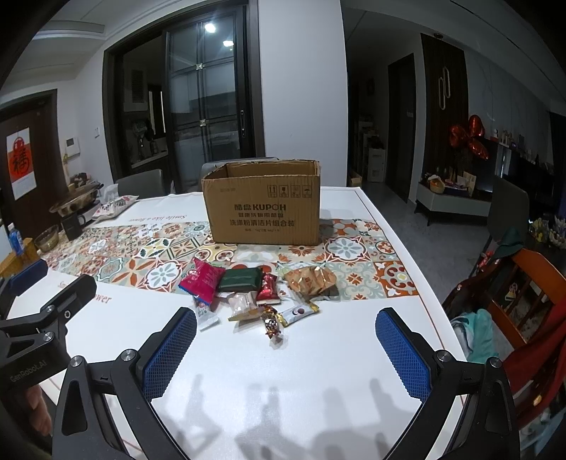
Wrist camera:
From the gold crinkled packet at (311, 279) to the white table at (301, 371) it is 133 millimeters.
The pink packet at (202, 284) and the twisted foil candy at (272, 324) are 122 millimeters apart.
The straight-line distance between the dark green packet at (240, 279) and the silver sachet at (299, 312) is 108 millimeters.
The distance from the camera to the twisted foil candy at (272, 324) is 266 millimeters.
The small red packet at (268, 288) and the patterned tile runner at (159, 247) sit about 335 millimeters from each other.
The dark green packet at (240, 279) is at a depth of 335 millimeters.
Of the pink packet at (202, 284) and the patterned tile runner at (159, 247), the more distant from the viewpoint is the patterned tile runner.
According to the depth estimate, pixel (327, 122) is 1333 millimeters from the camera.
